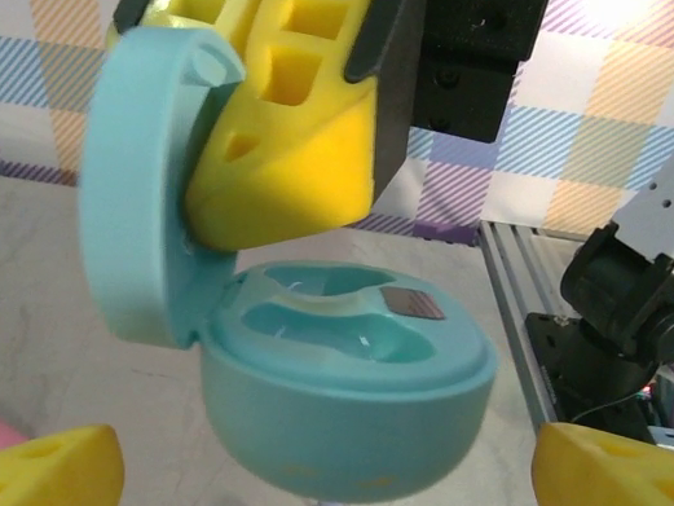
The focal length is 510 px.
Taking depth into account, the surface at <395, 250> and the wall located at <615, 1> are 37cm apart.
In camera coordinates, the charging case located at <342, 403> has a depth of 8cm.
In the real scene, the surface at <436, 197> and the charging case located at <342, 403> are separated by 66cm, point to point.
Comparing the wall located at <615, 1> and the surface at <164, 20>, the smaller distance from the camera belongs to the surface at <164, 20>.
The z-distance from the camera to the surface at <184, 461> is 35cm.
